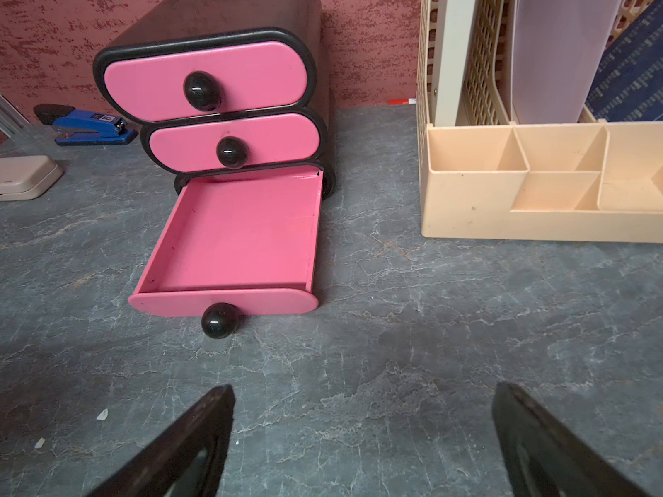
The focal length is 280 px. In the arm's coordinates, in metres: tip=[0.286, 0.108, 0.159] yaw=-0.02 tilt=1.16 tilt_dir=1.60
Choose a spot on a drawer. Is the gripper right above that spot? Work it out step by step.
Drawer: pixel (233, 232)
Spot straight below the gripper: (381, 452)
Gap right in the image ≈ -0.169 m
Gap up in the image ≈ 0.204 m
Image right, in the arm's axes = (cos(yaw), sin(yaw)) = (cos(-0.02), sin(-0.02)) = (1.000, -0.020)
Image up, in the arm's axes = (-sin(yaw), cos(yaw)) = (0.020, 1.000)
Move = gap right * image right + gap up * image up = -0.169 * (1.000, -0.020) + 0.204 * (0.020, 1.000) = (-0.165, 0.207) m
Target = tip + move = (0.286, 0.108) + (-0.165, 0.207) = (0.121, 0.315) m
Distance to move = sqrt((-0.165)^2 + 0.207^2) = 0.265 m
Lined up (within 0.02 m)? 0.265 >= 0.02, so no
